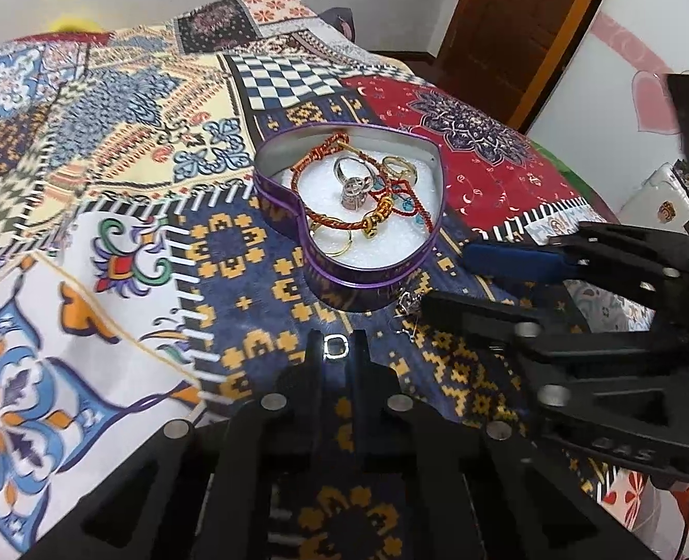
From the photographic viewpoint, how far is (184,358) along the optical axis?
0.120 m

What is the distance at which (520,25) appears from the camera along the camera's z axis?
3.586 ft

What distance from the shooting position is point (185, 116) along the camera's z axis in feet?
0.614

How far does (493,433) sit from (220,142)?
21.3 cm

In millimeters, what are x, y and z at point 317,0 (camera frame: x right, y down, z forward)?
(-123, -1309, 1063)

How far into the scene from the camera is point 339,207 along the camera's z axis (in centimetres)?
14.7

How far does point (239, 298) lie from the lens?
0.458 ft

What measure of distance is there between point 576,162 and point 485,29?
1142mm

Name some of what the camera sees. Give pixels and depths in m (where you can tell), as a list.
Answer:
- wooden door (535, 15)
- small silver ring (336, 345)
- purple heart-shaped tin (370, 280): 0.124 m

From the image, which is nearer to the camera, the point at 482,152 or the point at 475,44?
the point at 482,152

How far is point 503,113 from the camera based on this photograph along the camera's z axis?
1.486 meters

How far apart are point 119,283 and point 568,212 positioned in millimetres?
288

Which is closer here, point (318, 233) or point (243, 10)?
point (318, 233)

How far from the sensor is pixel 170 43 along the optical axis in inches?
15.70

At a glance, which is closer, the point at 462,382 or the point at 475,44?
the point at 462,382

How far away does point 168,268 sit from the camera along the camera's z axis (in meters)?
0.140

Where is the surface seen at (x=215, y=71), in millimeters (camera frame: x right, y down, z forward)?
(-111, -179, 215)

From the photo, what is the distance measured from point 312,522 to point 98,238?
0.504 feet
